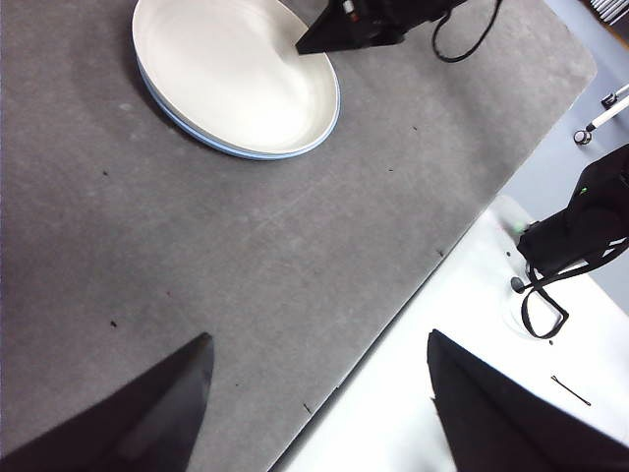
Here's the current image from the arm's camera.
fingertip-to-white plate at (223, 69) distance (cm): 38.9
